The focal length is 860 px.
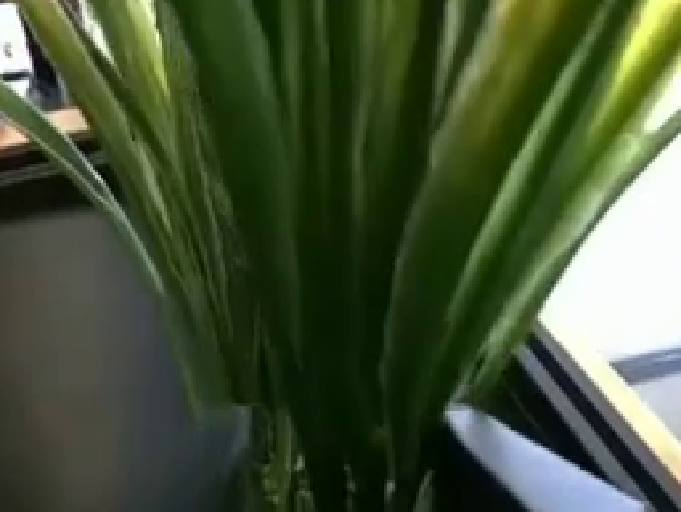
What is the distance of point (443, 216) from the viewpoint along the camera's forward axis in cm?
9.3

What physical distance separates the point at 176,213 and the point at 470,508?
0.048m

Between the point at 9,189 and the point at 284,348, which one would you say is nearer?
the point at 284,348

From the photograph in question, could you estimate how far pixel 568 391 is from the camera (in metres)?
0.314

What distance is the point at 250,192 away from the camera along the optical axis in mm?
92

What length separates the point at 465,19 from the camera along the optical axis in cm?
8.7

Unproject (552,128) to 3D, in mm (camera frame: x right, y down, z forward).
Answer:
(21, -13, 91)

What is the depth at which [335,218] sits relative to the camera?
92 mm

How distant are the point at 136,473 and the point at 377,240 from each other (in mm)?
257

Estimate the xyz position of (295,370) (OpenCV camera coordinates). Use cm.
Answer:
(-0.5, 1.3, 9.9)

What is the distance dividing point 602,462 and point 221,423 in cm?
21.7

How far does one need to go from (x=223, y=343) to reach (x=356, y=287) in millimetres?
20

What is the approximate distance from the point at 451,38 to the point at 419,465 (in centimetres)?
5.0

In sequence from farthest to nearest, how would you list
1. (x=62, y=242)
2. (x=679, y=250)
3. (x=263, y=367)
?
1. (x=679, y=250)
2. (x=62, y=242)
3. (x=263, y=367)

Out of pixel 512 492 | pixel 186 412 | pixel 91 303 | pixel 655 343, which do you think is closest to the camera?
pixel 512 492

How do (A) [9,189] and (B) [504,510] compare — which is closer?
(B) [504,510]

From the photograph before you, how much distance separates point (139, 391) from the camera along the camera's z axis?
365 mm

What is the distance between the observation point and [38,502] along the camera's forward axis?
31.2 cm

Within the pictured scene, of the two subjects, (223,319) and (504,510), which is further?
(223,319)

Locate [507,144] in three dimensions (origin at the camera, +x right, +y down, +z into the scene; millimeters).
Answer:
(17, -11, 91)

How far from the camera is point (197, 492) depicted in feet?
0.253

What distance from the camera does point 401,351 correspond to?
9.8 cm

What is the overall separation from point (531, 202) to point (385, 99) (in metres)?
0.020
